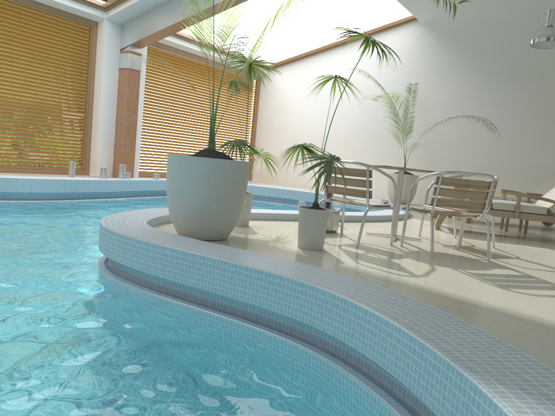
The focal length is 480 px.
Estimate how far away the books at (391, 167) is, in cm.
486.4
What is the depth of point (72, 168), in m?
8.215
